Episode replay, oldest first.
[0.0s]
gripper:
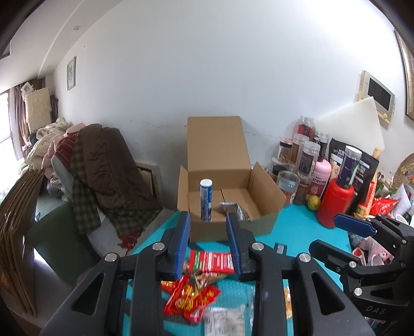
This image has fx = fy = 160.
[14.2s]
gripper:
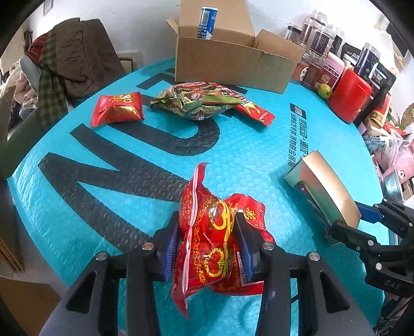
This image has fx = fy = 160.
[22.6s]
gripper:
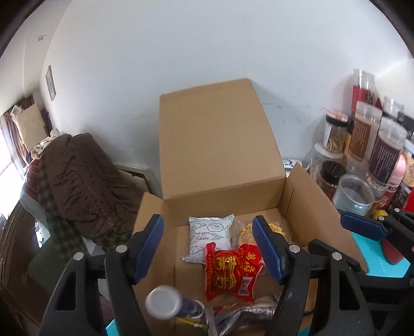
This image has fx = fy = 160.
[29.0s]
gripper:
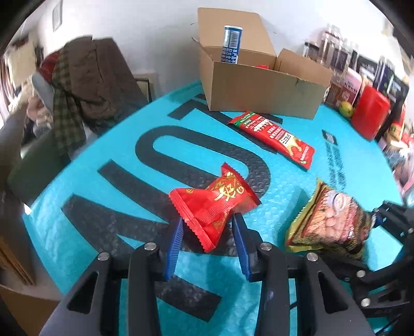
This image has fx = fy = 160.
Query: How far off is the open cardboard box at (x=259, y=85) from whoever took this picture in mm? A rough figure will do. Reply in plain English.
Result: Depth: 209 mm.
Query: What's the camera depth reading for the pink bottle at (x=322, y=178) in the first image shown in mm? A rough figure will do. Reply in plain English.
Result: Roughly 458 mm.
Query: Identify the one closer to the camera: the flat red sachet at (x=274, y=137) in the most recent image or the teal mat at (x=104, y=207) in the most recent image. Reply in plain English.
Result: The teal mat is nearer the lens.
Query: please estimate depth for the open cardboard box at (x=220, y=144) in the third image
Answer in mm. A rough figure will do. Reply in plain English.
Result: 290 mm, roughly.
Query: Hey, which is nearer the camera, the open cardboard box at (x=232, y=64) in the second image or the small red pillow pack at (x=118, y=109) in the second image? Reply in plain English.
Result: Looks like the small red pillow pack.
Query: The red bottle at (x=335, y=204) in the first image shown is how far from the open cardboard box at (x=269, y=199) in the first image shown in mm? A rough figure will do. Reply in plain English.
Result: Approximately 225 mm.
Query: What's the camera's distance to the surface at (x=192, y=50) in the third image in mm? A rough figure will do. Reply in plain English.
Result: 326 mm or so.
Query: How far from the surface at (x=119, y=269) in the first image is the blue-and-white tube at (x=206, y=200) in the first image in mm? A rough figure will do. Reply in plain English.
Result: Close to 320 mm.
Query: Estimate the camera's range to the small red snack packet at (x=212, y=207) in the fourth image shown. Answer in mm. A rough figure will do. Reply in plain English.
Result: Its depth is about 112 mm.
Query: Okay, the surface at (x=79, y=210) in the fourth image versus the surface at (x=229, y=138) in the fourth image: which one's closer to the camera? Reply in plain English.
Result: It looks like the surface at (x=79, y=210) in the fourth image is nearer.
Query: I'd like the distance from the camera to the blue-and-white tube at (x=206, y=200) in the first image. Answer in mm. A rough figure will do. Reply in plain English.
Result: 381 mm from the camera.
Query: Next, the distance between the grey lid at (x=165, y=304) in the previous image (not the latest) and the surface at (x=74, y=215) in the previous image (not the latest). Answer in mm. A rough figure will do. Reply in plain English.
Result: Straight line: 588 mm.
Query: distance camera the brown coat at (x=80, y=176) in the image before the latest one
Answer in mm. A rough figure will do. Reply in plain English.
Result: Around 486 mm.
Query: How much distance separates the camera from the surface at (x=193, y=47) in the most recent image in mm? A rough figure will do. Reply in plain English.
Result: Looks like 542 mm.
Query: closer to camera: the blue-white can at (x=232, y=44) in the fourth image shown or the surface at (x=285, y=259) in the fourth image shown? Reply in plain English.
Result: The nearer one is the surface at (x=285, y=259) in the fourth image shown.
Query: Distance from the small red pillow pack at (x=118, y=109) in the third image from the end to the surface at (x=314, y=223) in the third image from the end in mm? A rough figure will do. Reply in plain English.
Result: They're about 258 mm apart.
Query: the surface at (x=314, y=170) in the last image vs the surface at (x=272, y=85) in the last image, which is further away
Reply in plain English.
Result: It would be the surface at (x=272, y=85) in the last image.
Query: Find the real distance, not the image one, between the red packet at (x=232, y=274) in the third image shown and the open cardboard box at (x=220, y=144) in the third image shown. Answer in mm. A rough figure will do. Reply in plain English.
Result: Roughly 220 mm in a straight line.
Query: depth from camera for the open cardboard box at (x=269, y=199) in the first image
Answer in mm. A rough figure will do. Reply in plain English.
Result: 431 mm, roughly.
